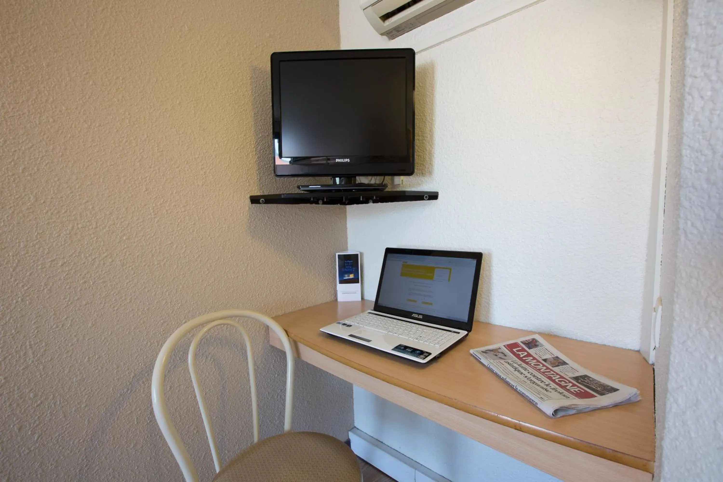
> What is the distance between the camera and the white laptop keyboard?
Approximately 114.7cm.
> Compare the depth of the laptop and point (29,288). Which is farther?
The laptop.
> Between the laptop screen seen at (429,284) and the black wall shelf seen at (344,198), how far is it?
Approximately 40.1cm.
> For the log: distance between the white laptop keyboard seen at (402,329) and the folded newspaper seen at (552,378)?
Approximately 42.9cm.
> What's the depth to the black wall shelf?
Approximately 111.4cm.
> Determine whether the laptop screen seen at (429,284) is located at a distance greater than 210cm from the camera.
No.
